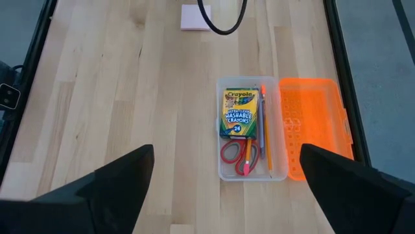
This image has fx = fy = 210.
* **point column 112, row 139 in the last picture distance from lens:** 439 mm
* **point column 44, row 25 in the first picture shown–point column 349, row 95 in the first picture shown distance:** 748 mm
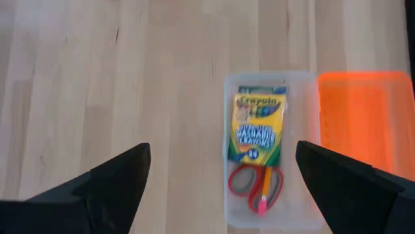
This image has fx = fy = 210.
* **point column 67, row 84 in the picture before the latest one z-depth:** 474 mm
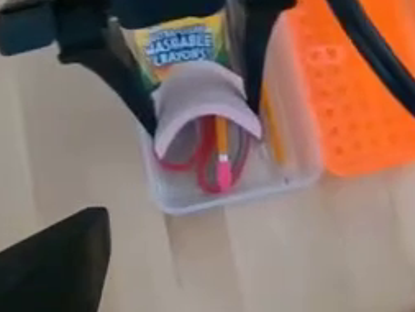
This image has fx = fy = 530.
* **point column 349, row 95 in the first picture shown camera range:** 476 mm
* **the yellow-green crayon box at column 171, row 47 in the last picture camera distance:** 404 mm
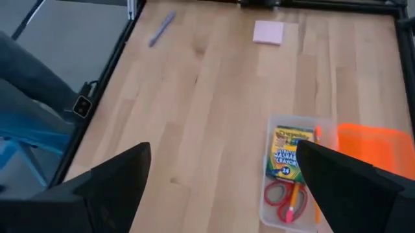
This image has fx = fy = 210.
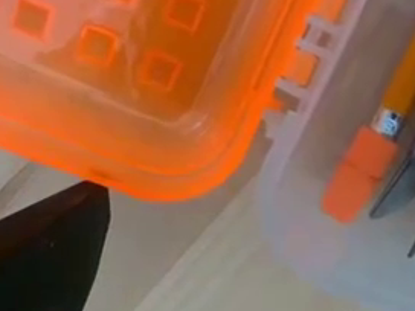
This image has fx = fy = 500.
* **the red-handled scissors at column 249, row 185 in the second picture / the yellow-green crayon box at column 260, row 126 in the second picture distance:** 92 mm
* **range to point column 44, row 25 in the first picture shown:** 517 mm
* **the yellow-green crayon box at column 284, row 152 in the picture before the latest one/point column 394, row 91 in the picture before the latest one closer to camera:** the yellow-green crayon box at column 284, row 152 in the picture before the latest one
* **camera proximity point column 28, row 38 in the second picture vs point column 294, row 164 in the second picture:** point column 294, row 164 in the second picture
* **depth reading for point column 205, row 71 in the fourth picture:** 544 mm
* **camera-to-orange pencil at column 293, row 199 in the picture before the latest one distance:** 389 mm
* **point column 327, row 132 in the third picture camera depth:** 447 mm
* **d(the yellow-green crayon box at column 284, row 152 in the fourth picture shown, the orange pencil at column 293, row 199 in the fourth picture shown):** 86 mm
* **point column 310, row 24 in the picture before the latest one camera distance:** 575 mm
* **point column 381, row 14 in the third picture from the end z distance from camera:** 473 mm
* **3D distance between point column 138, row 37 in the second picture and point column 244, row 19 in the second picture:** 183 mm
